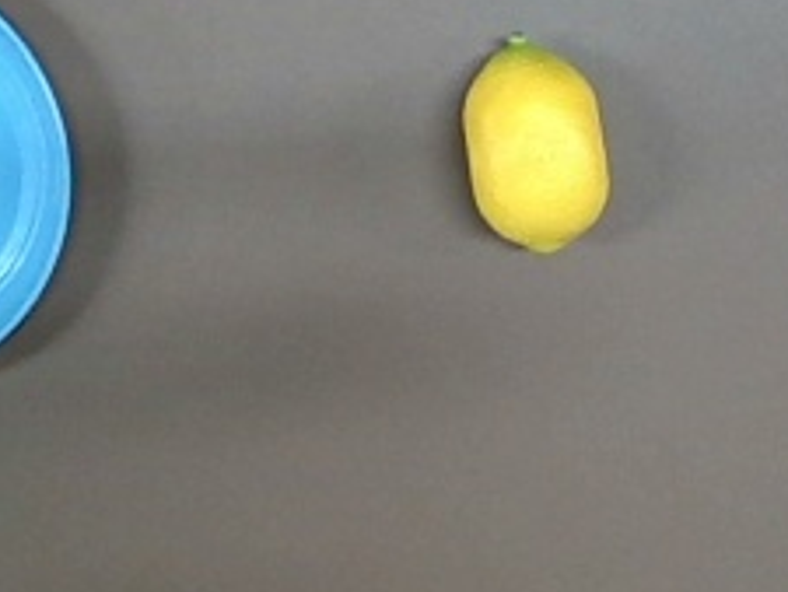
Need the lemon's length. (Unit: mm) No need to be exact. About 93 mm
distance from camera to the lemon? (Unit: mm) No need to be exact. About 557 mm
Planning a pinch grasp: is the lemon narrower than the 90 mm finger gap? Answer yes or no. Yes
